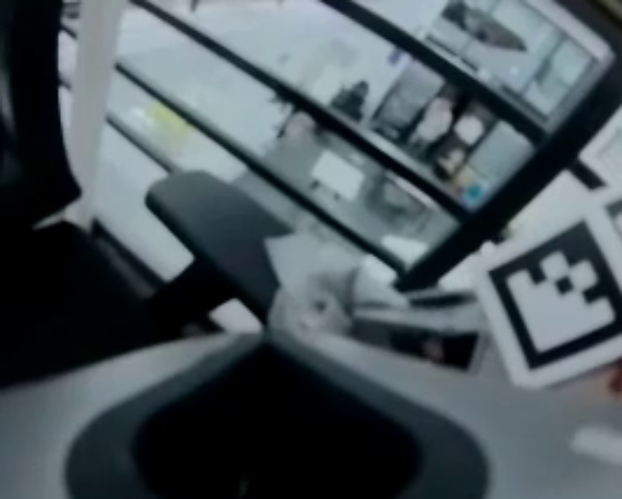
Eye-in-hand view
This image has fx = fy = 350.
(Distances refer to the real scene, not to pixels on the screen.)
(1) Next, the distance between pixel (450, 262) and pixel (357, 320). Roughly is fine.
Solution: Approximately 45 centimeters.
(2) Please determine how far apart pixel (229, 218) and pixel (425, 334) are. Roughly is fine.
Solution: Approximately 17 centimeters.
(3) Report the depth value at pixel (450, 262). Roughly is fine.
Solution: Approximately 66 centimeters.
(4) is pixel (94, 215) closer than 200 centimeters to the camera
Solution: Yes.
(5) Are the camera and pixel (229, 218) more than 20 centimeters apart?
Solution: Yes.
